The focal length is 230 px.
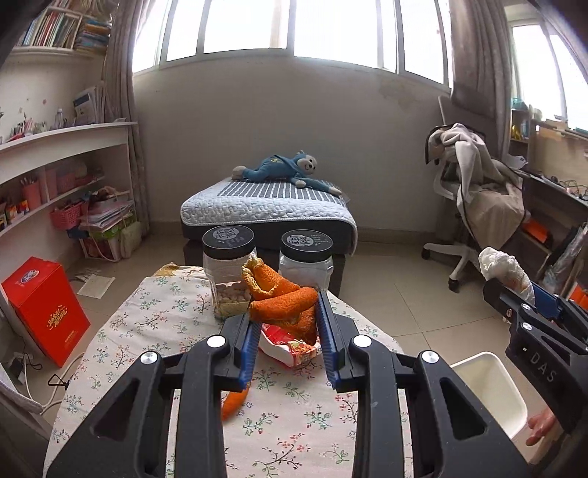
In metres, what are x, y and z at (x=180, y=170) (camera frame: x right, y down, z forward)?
(-0.637, -0.427, 1.168)

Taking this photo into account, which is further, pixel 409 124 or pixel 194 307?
pixel 409 124

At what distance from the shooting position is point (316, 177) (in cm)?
121.0

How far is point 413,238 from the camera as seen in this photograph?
4.455ft

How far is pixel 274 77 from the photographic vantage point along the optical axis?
3.147 ft

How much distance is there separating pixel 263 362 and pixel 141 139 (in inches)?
54.86

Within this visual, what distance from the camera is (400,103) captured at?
100.3 cm

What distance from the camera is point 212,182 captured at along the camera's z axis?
3.968ft

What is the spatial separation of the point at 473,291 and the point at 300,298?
129.2cm

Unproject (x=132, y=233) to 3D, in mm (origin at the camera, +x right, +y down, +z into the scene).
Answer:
(-884, -56, 1054)

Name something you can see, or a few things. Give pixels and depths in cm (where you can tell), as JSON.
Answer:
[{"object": "curled orange peel", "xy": [283, 300], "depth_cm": 9.5}, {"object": "bed", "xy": [268, 213], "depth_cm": 66.5}, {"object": "red box", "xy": [44, 313]}, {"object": "white trash bin", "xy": [489, 397]}, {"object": "loose orange peel strip", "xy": [235, 401], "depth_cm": 25.8}, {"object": "floral tablecloth", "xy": [147, 324], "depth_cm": 37.9}]

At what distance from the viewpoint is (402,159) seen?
115.4 cm

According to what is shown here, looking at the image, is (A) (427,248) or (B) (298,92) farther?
(A) (427,248)

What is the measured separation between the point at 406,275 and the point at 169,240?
136.0 centimetres

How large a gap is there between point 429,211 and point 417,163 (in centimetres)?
34.4

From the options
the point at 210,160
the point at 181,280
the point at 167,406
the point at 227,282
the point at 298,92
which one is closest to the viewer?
the point at 167,406

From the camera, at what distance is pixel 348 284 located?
3.220 ft

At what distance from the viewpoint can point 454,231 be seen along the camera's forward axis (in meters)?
1.220
